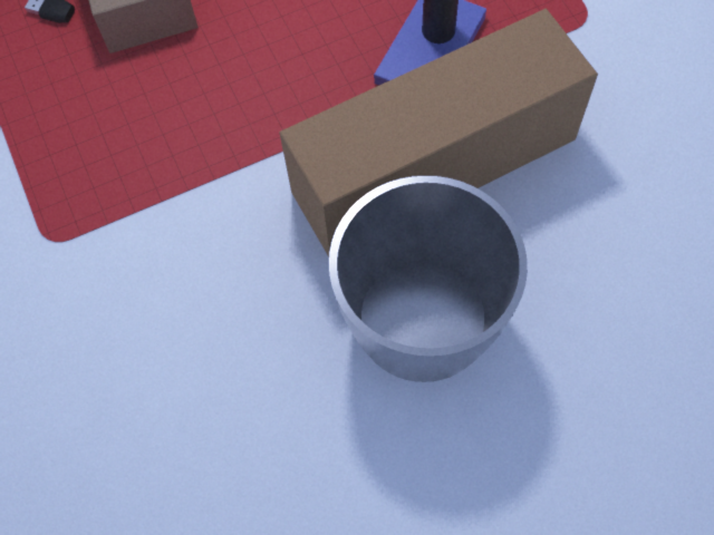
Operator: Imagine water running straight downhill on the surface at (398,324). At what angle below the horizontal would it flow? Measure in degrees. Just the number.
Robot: 0
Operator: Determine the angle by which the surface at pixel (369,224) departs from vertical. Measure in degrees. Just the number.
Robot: 6
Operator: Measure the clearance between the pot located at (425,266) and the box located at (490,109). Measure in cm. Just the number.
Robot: 0.9
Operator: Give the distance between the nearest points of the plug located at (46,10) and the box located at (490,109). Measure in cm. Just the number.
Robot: 21.0
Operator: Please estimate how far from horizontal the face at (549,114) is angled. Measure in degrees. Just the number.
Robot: 90
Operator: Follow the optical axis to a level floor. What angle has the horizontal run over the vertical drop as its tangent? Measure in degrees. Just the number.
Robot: 24
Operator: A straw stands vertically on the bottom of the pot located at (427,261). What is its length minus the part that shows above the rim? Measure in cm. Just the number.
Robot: 7.7
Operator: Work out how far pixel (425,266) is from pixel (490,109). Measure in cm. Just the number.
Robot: 10.2
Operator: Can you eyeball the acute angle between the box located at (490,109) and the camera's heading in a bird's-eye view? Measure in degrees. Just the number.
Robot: 66
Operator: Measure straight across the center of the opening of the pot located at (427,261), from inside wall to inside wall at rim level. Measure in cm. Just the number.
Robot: 9.4
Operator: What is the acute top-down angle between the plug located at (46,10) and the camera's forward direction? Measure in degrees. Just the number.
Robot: 67
